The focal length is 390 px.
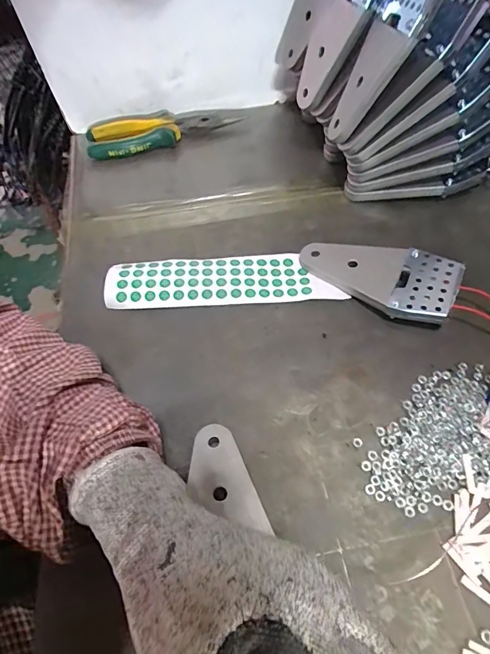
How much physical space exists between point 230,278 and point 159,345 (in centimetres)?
9.1

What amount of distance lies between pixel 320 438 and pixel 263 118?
412 millimetres

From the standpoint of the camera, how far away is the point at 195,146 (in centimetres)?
48.1

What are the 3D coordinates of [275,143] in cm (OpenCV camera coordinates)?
(3.6, -22.0, 46.2)

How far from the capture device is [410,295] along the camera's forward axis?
32.6 centimetres

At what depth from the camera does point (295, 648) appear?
0.447ft

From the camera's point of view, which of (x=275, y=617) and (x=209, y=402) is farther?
(x=209, y=402)

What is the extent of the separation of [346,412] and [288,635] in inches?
7.16

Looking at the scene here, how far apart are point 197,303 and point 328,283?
0.399 feet

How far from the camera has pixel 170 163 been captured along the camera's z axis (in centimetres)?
47.2

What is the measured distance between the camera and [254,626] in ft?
0.465

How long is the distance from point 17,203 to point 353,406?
67.65 inches

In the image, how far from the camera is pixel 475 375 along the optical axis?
312 millimetres

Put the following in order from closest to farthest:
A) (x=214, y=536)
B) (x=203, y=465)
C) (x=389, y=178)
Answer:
(x=214, y=536), (x=203, y=465), (x=389, y=178)

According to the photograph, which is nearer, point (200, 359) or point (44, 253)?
point (200, 359)

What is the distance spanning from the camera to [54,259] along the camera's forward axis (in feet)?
4.875

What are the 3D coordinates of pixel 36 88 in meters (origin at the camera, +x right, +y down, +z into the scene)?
(-0.260, -0.296, 0.480)

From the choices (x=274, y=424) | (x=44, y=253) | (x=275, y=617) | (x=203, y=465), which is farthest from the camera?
(x=44, y=253)

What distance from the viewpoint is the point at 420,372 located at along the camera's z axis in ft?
1.036

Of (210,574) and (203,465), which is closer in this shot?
(210,574)

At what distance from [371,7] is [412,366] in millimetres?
301

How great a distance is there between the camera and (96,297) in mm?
357

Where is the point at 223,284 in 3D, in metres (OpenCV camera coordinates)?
(-0.020, -0.040, 0.359)
